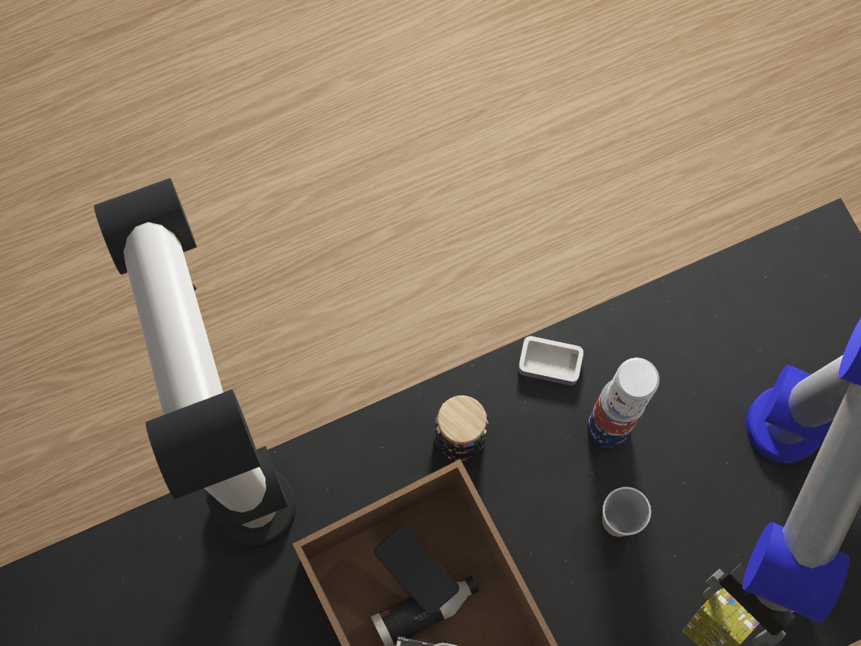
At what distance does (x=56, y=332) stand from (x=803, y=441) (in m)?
1.899

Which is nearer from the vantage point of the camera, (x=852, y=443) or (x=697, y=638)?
(x=852, y=443)

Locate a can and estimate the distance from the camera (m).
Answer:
(633, 387), 2.197 m

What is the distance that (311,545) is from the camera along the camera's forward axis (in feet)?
7.679

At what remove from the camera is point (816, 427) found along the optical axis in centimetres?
233.5

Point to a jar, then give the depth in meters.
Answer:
(460,428), 2.374 meters

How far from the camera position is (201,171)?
367.7 cm

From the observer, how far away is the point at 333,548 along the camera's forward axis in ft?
8.083

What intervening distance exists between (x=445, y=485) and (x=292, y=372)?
1.151 m

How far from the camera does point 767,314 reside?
2587 mm

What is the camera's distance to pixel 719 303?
259.3 cm

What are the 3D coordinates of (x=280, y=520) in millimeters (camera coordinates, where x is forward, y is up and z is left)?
(2444, -334, 254)

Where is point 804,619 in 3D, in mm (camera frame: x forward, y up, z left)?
(2438, -499, -630)

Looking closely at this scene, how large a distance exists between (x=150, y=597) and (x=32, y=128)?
1679mm

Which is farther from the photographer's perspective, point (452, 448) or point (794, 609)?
point (452, 448)

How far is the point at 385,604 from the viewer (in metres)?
2.438

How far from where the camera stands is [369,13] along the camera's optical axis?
3.804 metres

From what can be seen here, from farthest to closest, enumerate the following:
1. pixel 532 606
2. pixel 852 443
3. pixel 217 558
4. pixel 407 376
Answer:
pixel 407 376, pixel 217 558, pixel 532 606, pixel 852 443

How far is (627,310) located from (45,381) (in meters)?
1.599
